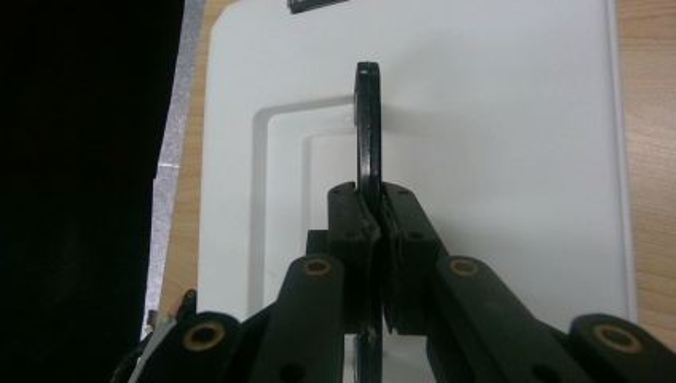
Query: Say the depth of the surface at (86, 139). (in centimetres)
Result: Around 92.3 cm.
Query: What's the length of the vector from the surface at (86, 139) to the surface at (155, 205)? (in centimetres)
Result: Around 33.4 cm.
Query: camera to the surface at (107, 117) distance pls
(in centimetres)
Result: Around 96.1 cm.
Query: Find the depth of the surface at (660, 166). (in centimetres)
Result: Around 21.1 cm.
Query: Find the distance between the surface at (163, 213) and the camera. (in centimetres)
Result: Around 122.5 cm.
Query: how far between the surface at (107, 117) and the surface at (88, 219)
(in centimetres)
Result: Around 29.1 cm.
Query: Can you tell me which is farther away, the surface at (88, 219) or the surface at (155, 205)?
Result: The surface at (155, 205).
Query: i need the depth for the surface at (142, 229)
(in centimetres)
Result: Around 112.2 cm.
